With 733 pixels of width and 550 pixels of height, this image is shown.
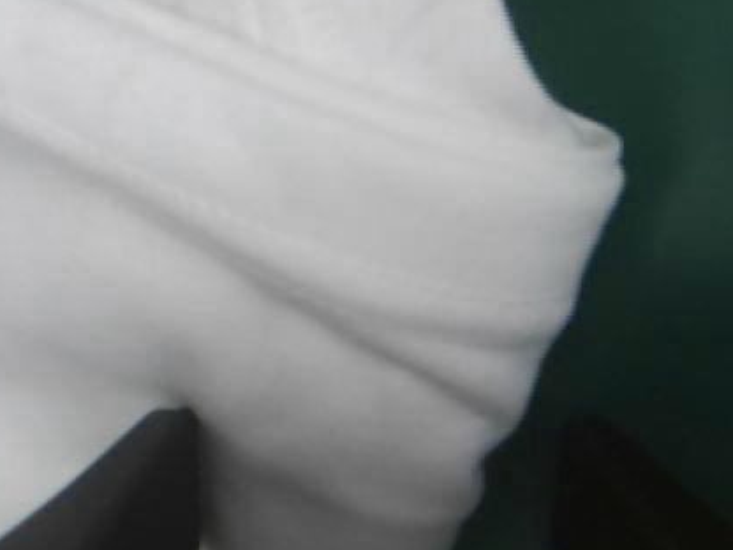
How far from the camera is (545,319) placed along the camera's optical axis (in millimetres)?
111

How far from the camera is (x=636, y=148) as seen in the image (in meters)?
0.108

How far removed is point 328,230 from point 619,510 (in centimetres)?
4.9

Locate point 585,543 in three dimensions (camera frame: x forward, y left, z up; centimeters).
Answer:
(10.8, -2.7, -3.3)

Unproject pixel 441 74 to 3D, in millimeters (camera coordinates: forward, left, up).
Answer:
(111, -10, 26)

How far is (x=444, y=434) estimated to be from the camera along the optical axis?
11.7 centimetres

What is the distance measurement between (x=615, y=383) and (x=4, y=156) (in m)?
0.096

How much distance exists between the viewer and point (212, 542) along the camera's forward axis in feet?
0.452

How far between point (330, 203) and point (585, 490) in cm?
4.8

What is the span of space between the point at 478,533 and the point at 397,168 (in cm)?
6.0

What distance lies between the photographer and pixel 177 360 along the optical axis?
12.8 cm

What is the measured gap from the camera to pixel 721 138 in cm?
10.3

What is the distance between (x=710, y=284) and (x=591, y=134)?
0.024 metres

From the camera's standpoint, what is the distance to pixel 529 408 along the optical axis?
126 mm

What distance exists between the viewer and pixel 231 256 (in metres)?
0.121

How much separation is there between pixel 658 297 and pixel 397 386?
36 mm

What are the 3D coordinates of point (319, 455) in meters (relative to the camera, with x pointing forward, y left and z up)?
(0.121, 0.006, -0.025)

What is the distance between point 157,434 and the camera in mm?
109
